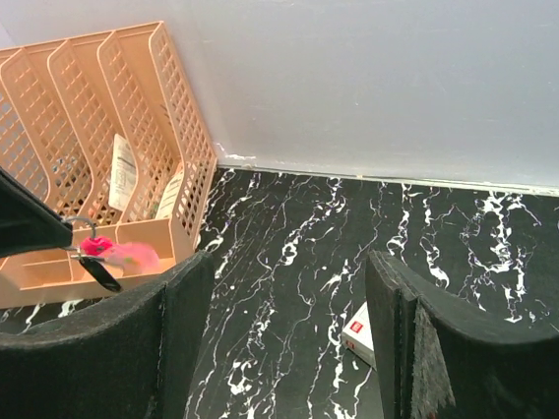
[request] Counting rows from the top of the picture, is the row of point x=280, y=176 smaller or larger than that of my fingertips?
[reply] Smaller
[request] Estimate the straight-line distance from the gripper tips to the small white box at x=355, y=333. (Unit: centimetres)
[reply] 32.4
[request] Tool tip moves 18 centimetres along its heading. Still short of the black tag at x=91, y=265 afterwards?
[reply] No
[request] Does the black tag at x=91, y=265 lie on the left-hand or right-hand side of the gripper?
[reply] left
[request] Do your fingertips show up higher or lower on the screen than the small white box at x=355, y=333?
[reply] Higher
